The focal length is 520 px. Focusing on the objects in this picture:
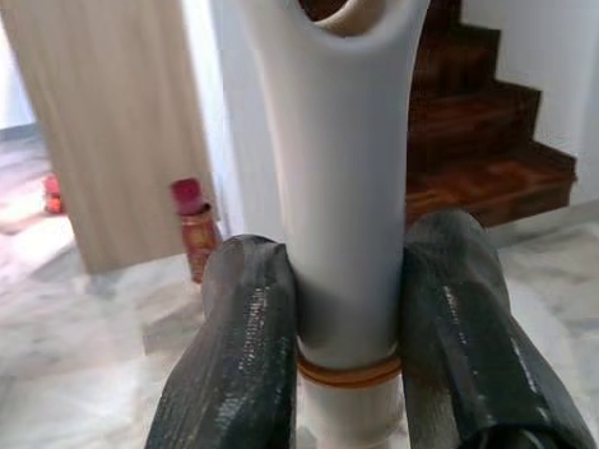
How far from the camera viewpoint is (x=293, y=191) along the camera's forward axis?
8.0 centimetres

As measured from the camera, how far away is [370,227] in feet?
0.264

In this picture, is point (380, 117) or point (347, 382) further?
point (347, 382)

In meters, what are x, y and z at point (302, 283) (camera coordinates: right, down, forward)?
(0.001, 0.010, 0.086)

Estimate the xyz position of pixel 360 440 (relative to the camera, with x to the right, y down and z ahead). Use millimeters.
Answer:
(12, 44, 106)

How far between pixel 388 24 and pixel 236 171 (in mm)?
1140

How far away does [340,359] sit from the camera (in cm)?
9.1

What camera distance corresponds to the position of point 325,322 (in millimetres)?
87

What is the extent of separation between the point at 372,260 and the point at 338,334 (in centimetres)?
1.5

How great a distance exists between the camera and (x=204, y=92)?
136.1 centimetres

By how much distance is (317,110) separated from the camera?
0.070 meters

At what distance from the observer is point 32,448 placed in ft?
3.570

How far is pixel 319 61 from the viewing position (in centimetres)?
6.6

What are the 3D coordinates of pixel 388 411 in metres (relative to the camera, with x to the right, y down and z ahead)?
(0.017, 0.037, 0.102)

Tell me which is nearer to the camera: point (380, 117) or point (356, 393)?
point (380, 117)

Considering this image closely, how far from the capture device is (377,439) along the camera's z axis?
4.21 inches

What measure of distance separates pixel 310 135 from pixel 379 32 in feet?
0.053
